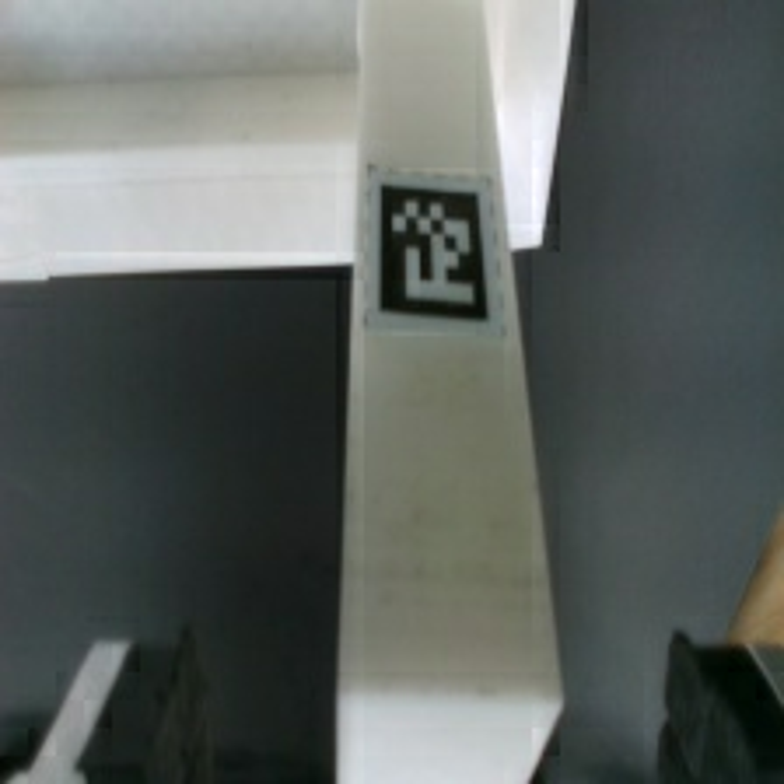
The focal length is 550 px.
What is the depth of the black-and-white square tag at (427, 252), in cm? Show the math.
Physical span ≈ 2.5 cm
Opposite edges: (369, 252), (495, 252)
Span in pixels = 495 - 369 = 126 px
Distance = focal length * physical span / span in pixels = 550 * 2.5 / 126 = 10.9 cm
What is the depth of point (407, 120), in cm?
12.3
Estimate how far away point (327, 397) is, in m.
0.26
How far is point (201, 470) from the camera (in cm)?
28.1
